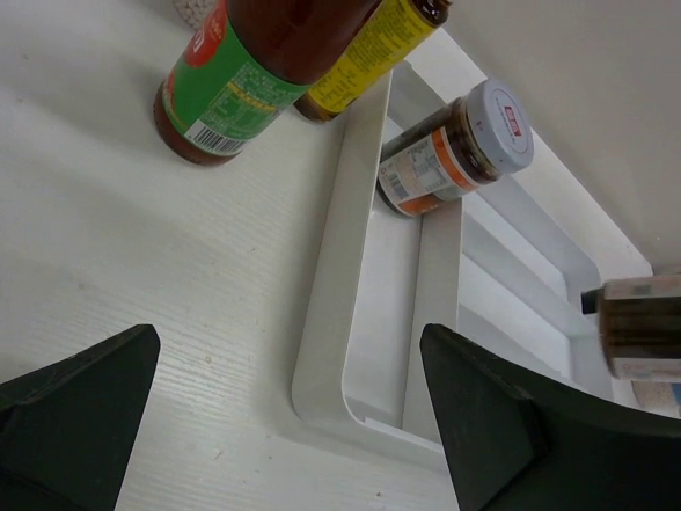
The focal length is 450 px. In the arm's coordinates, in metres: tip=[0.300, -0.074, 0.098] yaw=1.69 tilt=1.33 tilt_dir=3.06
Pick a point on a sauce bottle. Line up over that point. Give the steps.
Sauce bottle: at (257, 52)
Spot straight below the gripper: (175, 373)
Gap right in the picture ≈ -0.017 m, after correcting for the viewing angle (in raw pixels, the point is right of the landing spot)
Gap up in the picture ≈ 0.112 m
Picture right, in the arm's axes = (cos(yaw), sin(yaw)) = (cos(1.69), sin(1.69)) = (-0.119, 0.993)
Picture up, in the arm's axes = (-sin(yaw), cos(yaw)) = (-0.993, -0.119)
Move = gap right × picture right + gap up × picture up = -0.017 × (-0.119, 0.993) + 0.112 × (-0.993, -0.119) = (-0.109, -0.030) m
New position = tip + move = (0.300, -0.074) + (-0.109, -0.030) = (0.191, -0.104) m
Distance to move = √((-0.109)² + (-0.030)²) = 0.113 m
Lined up before moving (within 0.02 m)? 0.113 ≥ 0.02, so no
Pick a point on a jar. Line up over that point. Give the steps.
Jar: at (474, 141)
Spot straight below the gripper: (175, 373)
Gap right in the picture ≈ 0.138 m
Gap up in the picture ≈ 0.145 m
Picture right, in the arm's axes = (cos(yaw), sin(yaw)) = (cos(1.69), sin(1.69)) = (-0.119, 0.993)
Picture up, in the arm's axes = (-sin(yaw), cos(yaw)) = (-0.993, -0.119)
Move = gap right × picture right + gap up × picture up = 0.138 × (-0.119, 0.993) + 0.145 × (-0.993, -0.119) = (-0.160, 0.120) m
New position = tip + move = (0.300, -0.074) + (-0.160, 0.120) = (0.140, 0.046) m
Distance to move = √((-0.160)² + 0.120²) = 0.200 m
Lined up before moving (within 0.02 m)? 0.200 ≥ 0.02, so no
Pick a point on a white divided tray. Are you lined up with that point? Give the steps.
White divided tray: at (484, 267)
Spot straight below the gripper: (175, 373)
Gap right in the picture ≈ 0.272 m
Gap up in the picture ≈ 0.122 m
Picture right, in the arm's axes = (cos(yaw), sin(yaw)) = (cos(1.69), sin(1.69)) = (-0.119, 0.993)
Picture up, in the arm's axes = (-sin(yaw), cos(yaw)) = (-0.993, -0.119)
Move = gap right × picture right + gap up × picture up = 0.272 × (-0.119, 0.993) + 0.122 × (-0.993, -0.119) = (-0.154, 0.256) m
New position = tip + move = (0.300, -0.074) + (-0.154, 0.256) = (0.146, 0.182) m
Distance to move = √((-0.154)² + 0.256²) = 0.299 m
Lined up (within 0.02 m)? 0.299 ≥ 0.02, so no
